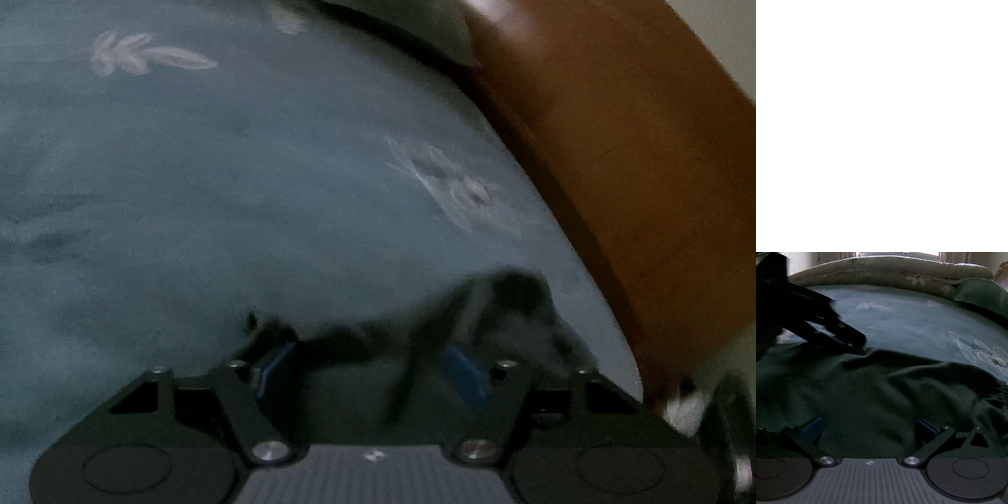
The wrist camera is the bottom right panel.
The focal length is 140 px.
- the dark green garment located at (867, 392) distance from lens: 173 millimetres
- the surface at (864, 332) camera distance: 291 millimetres
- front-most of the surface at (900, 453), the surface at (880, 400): The surface at (900, 453)
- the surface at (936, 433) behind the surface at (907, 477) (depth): 47 millimetres
